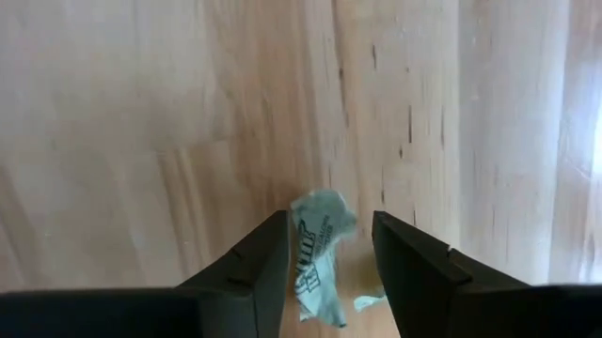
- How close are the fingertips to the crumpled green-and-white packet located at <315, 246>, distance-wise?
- 1.5 cm
